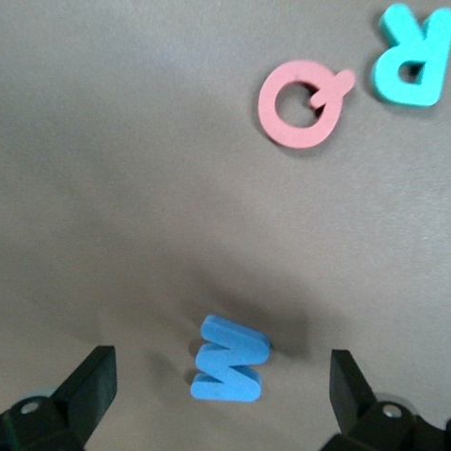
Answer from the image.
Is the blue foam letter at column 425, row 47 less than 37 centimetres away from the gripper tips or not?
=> yes
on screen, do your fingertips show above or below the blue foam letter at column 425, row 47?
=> below
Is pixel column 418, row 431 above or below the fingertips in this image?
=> below
